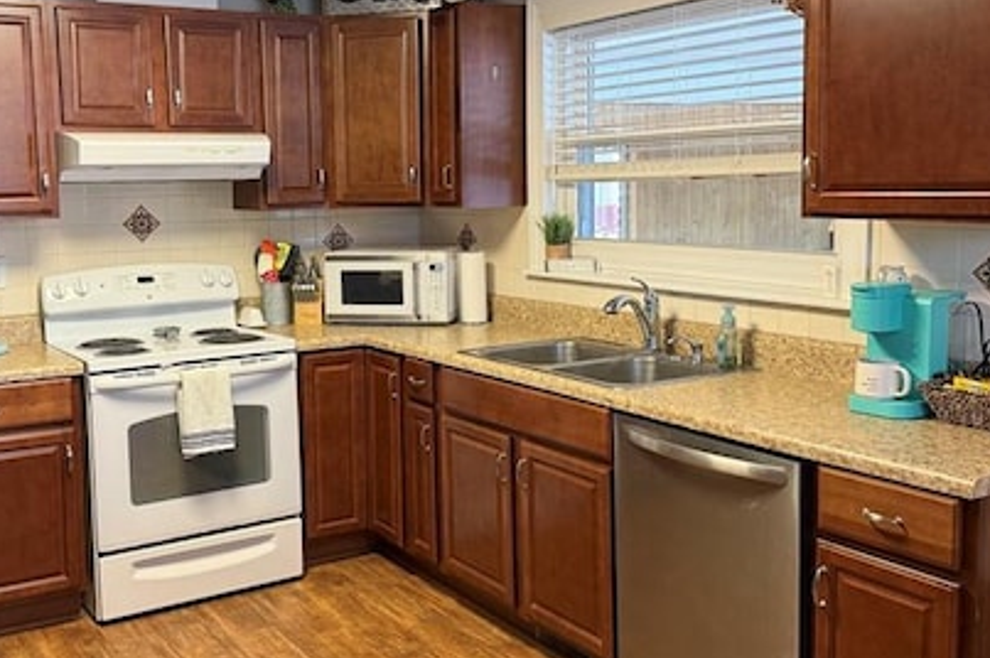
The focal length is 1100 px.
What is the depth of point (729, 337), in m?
3.264
